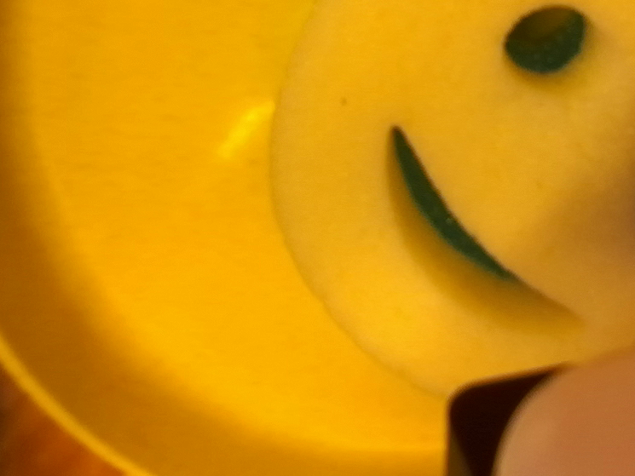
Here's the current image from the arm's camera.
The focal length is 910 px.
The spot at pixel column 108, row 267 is 0mm above the table.
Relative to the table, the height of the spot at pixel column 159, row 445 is 19mm.
